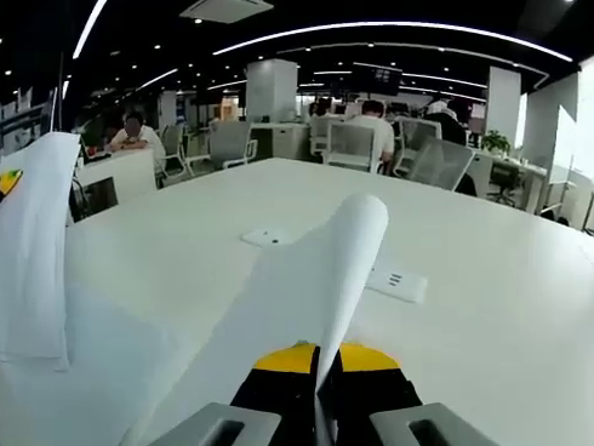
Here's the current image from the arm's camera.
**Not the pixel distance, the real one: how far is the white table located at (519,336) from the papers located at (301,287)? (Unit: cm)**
29

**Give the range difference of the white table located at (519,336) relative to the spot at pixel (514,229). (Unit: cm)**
-27

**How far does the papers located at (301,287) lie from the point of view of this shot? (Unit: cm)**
32

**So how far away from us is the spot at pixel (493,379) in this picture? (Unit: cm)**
16

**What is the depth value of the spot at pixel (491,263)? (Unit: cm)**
34

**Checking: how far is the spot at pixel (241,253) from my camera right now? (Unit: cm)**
39

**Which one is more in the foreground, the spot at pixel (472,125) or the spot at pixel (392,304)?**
spot at pixel (392,304)

